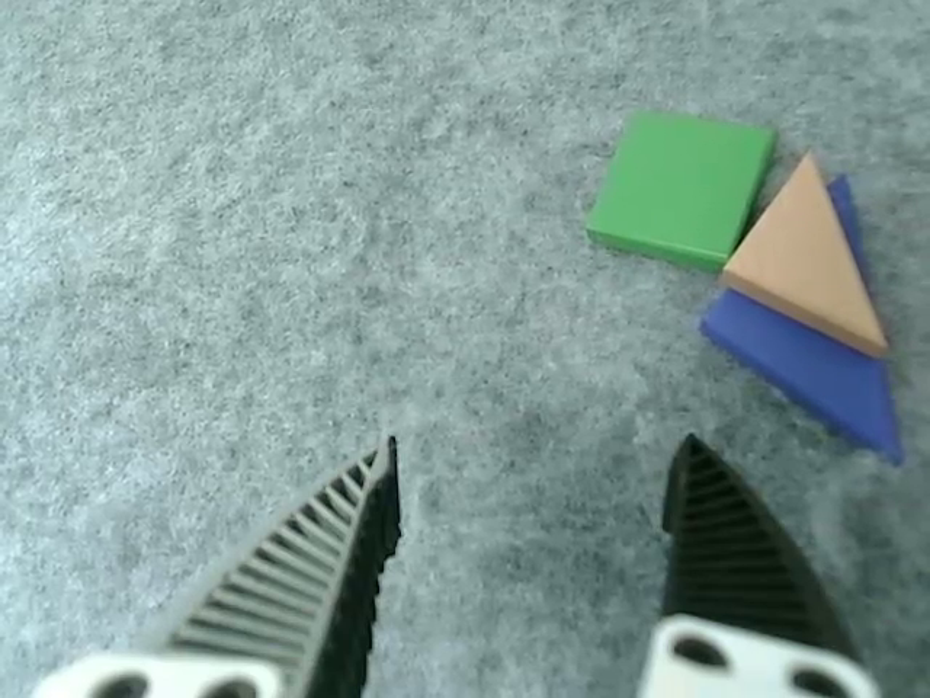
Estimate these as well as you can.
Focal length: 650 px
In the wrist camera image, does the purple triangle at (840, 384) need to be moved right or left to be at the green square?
left
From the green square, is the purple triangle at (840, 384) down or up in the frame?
down
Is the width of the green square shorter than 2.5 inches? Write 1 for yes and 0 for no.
1
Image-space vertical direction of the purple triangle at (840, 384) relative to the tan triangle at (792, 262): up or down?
down
